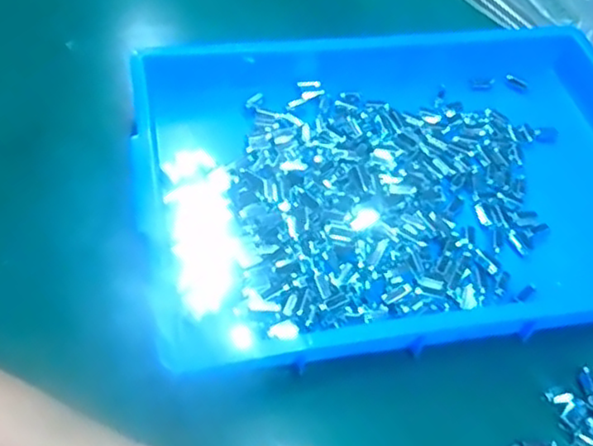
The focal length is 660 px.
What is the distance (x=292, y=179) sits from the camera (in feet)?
1.671

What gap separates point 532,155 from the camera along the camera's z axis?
575 millimetres

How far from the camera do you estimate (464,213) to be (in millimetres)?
529

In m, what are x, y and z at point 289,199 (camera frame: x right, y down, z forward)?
(-0.006, -0.019, 0.497)

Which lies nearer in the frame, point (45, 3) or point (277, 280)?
point (277, 280)

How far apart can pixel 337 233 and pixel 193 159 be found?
5.27 inches

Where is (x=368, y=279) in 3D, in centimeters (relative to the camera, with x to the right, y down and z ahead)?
(5.0, 3.9, 47.0)

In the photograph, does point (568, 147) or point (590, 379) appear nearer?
point (590, 379)

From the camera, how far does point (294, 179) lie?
509mm

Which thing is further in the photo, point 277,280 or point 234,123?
point 234,123

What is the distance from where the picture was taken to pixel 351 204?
49.8cm

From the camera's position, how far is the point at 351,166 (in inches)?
20.82

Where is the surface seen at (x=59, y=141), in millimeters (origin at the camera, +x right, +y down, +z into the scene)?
(-197, -68, 535)

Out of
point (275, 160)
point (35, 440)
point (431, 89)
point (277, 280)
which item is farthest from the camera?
point (431, 89)

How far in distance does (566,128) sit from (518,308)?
21.8 cm

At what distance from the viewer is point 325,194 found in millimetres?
501

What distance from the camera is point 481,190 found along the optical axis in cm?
54.4

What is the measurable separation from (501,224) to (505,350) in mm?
105

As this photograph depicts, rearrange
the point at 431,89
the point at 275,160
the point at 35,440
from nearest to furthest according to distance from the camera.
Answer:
the point at 35,440
the point at 275,160
the point at 431,89

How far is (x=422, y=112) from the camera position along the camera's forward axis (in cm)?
58.6

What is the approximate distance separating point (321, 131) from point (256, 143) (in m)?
0.057

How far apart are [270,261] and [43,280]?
0.169 m

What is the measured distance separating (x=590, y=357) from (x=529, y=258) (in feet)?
0.263
